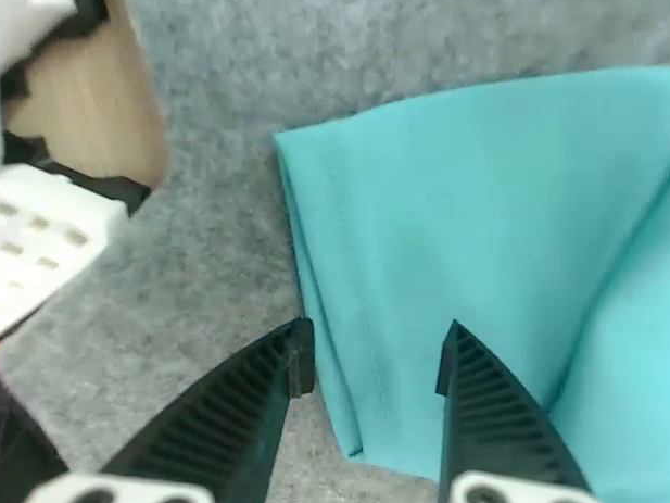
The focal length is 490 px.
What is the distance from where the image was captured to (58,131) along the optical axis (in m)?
0.127

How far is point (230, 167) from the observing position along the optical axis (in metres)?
0.121

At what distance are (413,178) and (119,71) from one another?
7.7 cm

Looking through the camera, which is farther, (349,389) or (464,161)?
(349,389)

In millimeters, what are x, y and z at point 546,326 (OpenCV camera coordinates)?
(63, 22, 144)

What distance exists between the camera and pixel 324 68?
11.6 centimetres

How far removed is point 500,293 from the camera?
0.141m

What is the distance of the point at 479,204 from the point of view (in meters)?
0.131

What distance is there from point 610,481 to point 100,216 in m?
0.156

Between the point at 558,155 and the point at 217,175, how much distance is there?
0.087 meters

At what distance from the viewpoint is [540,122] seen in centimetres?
12.3

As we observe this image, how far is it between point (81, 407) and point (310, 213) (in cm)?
8.9

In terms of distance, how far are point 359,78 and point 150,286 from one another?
2.94 inches

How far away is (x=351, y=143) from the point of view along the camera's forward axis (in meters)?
0.123

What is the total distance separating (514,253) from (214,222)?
0.082 m

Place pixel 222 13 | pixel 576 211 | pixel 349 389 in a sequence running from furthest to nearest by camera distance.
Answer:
pixel 349 389 → pixel 576 211 → pixel 222 13

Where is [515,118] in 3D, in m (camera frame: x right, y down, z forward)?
(0.045, -0.033, 0.122)

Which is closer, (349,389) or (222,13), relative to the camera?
(222,13)

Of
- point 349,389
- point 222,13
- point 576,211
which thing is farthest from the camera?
point 349,389

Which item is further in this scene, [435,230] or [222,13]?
[435,230]

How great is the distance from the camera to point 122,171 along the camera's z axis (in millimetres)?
129

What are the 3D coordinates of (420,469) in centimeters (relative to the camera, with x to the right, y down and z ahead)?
(2.9, 7.4, 16.6)

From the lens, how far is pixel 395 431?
0.525ft
